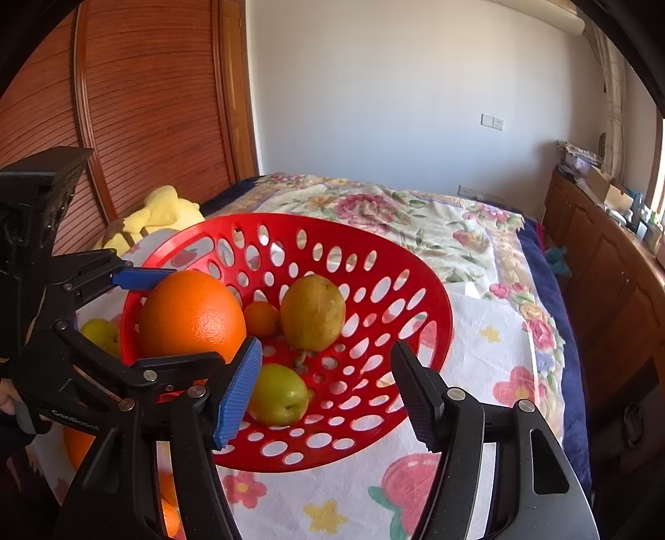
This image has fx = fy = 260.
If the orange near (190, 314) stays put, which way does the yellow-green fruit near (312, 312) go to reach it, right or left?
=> left
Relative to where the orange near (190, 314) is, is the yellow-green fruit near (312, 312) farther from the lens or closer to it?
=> farther
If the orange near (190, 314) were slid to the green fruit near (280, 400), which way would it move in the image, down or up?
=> down
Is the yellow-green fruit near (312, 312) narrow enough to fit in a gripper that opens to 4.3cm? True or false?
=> false
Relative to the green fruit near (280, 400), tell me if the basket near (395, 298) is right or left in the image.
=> right
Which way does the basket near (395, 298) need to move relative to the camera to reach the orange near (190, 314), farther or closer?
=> closer
